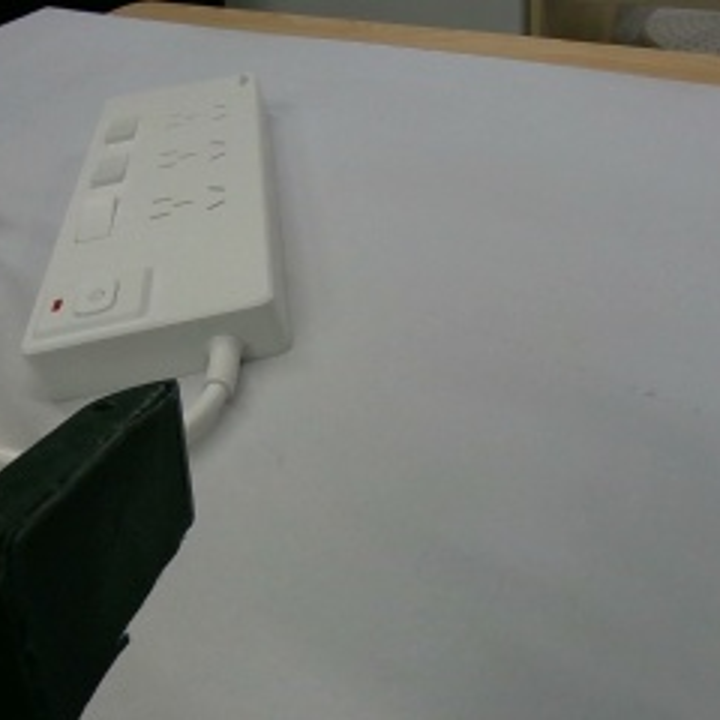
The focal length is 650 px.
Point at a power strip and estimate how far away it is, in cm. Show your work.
Position in the image: (160, 280)
Endpoints: (56, 250), (273, 219)
Size in the image = sqrt((273 - 56)^2 + (250 - 219)^2) = 219 px
Physical size: about 8.5 cm
Distance from the camera = focal length * physical size / size in the image = 650 * 8.5 / 219 = 25.2 cm
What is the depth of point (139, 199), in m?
0.28
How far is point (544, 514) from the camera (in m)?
0.18
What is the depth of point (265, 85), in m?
0.42
